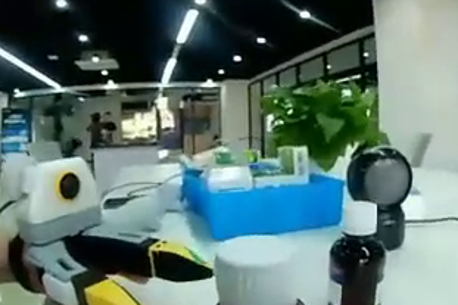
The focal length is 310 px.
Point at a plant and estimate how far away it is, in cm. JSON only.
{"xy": [326, 118], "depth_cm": 74.3}
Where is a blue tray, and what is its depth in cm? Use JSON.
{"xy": [277, 208], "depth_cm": 47.9}
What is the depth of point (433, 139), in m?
2.837
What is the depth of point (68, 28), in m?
3.843
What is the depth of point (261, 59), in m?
5.988
